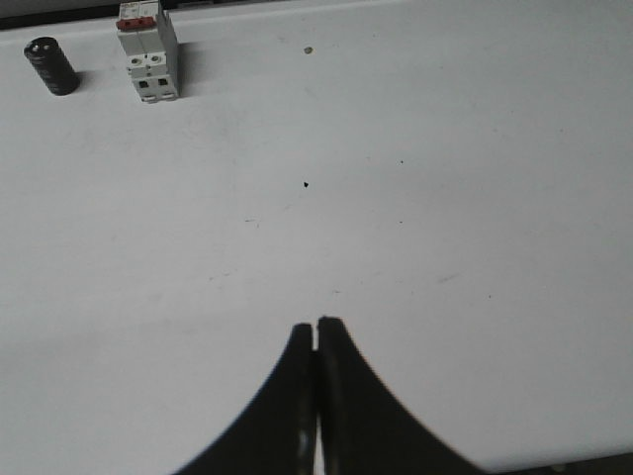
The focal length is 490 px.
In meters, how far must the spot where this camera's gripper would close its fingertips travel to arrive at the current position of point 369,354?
0.23

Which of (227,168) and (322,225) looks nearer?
(322,225)

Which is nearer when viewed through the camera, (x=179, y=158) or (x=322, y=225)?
(x=322, y=225)

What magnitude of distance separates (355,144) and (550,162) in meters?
0.17

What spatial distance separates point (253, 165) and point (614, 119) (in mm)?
323

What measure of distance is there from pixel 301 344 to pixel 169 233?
31.6cm

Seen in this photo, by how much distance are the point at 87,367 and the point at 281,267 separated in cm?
15.1

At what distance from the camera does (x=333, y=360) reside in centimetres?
9.2

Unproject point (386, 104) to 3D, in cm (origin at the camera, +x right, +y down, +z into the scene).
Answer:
(6.8, -11.4, 45.7)

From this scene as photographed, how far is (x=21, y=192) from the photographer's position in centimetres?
42.0

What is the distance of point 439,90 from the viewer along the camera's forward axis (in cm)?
46.3

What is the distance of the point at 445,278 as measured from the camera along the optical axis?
0.36m

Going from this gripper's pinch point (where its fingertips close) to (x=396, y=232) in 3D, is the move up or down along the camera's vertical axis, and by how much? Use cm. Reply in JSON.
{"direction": "up", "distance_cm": 2.7}

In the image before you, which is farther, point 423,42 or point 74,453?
point 423,42

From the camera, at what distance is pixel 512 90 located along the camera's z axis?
45.9 cm

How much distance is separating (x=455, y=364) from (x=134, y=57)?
0.37m

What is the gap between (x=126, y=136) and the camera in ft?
1.47

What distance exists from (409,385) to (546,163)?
0.23 meters

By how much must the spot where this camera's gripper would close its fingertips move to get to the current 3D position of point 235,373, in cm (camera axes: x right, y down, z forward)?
(-5.6, 6.8, 21.6)

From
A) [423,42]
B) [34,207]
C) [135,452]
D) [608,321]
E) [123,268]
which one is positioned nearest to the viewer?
[135,452]

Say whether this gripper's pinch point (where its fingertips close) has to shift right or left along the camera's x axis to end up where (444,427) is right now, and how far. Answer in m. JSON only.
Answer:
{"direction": "right", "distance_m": 0.080}

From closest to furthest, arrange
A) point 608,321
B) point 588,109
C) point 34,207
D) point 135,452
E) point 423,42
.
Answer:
point 135,452, point 608,321, point 34,207, point 588,109, point 423,42

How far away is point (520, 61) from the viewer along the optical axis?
47.8 cm

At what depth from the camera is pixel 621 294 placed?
1.152ft

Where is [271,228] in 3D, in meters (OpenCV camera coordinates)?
(-0.034, 0.002, 0.392)

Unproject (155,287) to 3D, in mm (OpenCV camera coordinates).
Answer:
(-119, 46, 369)

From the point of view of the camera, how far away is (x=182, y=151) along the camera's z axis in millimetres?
437
